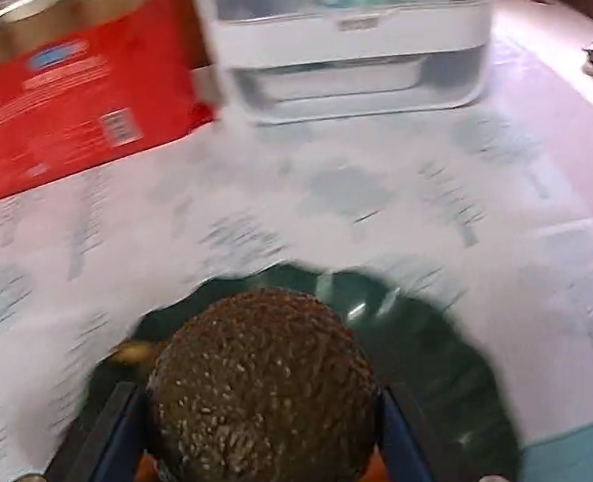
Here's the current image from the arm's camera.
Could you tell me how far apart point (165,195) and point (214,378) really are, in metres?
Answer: ~0.322 metres
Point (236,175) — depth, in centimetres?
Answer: ~40.6 centimetres
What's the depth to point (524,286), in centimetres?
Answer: ~29.2 centimetres
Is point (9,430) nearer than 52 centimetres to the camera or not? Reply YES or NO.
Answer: YES
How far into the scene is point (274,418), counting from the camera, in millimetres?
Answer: ~96 millimetres
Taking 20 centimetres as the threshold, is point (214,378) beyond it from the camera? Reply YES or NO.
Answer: NO
